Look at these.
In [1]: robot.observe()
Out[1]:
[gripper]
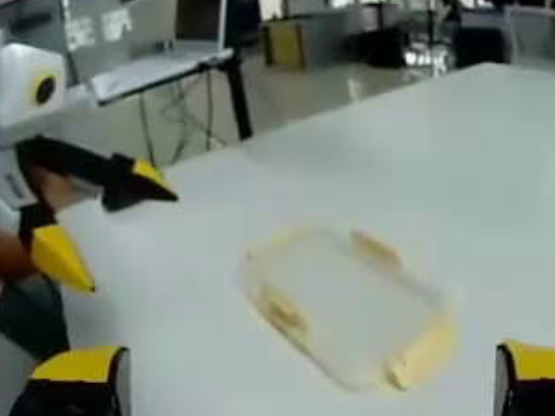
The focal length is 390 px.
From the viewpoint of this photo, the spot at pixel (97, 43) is 181 inches away.
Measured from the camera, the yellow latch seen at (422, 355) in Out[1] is 10 inches away.
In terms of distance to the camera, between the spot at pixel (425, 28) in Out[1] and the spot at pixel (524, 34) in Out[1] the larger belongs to the spot at pixel (425, 28) in Out[1].
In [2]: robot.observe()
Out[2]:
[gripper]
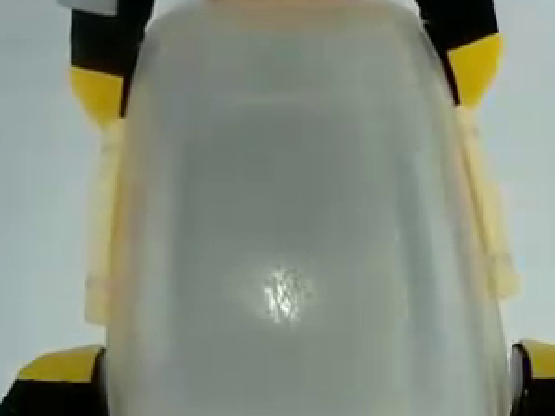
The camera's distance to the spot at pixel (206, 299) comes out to 5 inches.
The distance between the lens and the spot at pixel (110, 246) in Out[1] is 18 inches.
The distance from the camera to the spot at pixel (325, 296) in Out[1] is 13 inches.
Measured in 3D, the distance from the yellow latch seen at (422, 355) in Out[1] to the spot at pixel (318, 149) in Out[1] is 16 inches.
